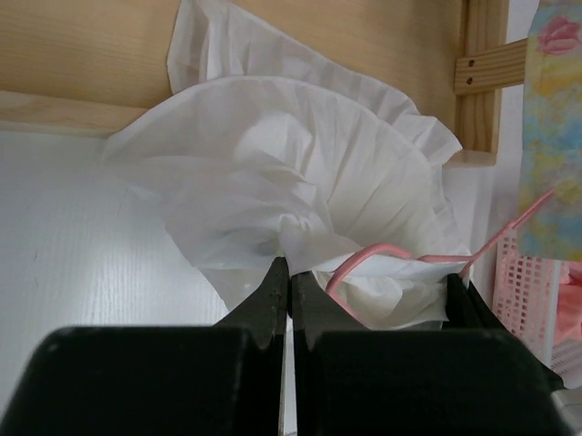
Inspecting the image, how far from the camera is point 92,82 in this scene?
258mm

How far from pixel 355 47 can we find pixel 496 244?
1.248ft

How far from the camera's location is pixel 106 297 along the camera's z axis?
11.04 inches

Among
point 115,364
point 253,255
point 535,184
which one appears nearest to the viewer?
point 115,364

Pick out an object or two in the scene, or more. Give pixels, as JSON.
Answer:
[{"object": "skirt", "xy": [300, 173]}]

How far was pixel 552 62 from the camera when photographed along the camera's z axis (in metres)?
0.289

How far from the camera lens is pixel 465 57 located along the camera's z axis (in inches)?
17.64

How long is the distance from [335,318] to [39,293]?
0.264 meters

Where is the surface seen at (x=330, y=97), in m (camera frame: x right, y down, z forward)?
(0.033, -0.103, 0.307)

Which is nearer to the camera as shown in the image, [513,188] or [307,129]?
[307,129]

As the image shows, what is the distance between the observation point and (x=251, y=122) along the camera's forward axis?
0.269 metres

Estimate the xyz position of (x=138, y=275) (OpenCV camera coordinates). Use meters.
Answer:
(-0.126, 0.048, 0.291)

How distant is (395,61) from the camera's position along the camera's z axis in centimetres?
40.8

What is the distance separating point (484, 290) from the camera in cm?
54.9

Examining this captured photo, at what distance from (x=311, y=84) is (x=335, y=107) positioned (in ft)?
0.093

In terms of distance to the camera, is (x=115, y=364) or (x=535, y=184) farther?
(x=535, y=184)

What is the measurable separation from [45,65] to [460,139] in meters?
0.454

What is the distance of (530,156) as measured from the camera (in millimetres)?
335
